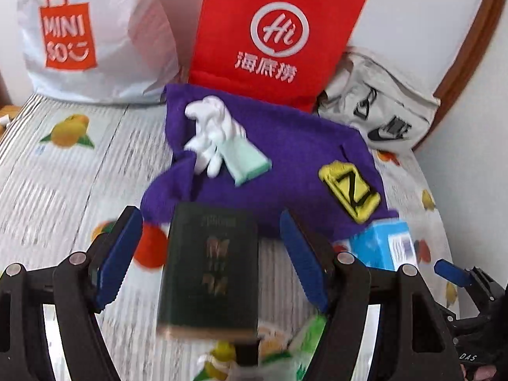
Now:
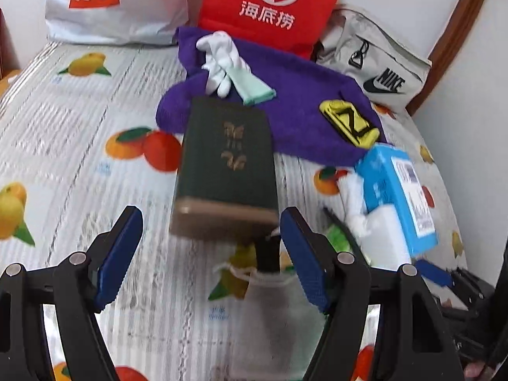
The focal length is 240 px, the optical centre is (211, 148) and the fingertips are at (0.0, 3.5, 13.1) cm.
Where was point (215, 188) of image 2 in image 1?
[195, 315]
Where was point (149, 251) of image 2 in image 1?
[139, 343]
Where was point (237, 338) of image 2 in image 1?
out of view
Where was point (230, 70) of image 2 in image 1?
[221, 144]
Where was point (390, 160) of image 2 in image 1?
[386, 240]
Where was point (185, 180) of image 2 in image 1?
[167, 304]
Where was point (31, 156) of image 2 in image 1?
[20, 243]
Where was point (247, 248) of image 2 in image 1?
[228, 344]
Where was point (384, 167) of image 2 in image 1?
[379, 249]
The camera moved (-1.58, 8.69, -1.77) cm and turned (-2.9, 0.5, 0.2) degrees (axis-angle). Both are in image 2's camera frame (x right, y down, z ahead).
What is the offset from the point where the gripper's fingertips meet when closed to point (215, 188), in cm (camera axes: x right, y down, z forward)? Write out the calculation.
Match in image 1: (195, 315)
Lens distortion: too large to triangulate
Depth by eye ≈ 17.0 cm
Right of the camera = (x - centre x) · depth / focal length = (215 - 211) · 17.0 / 240 = 0.3 cm
Down from the camera = (y - centre y) · depth / focal length = (188 - 148) · 17.0 / 240 = 2.8 cm
Offset = (right, down, depth) - fingertips = (0.3, 2.8, 17.0) - (0.0, 3.5, 13.1) = (0.3, -0.7, 3.9) cm
Would the fingertips close on that exact spot? no
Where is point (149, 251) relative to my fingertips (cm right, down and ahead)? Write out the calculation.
Match in image 1: (139, 343)
Lens distortion: too large to triangulate
Depth by eye ≈ 18.7 cm
Right of the camera ≈ -5.3 cm
Down from the camera ≈ 8.8 cm
Offset = (right, down, depth) - fingertips = (-5.3, 8.8, 18.7) - (0.0, 3.5, 13.1) = (-5.3, 5.3, 5.6) cm
Would the fingertips close on that exact spot? no
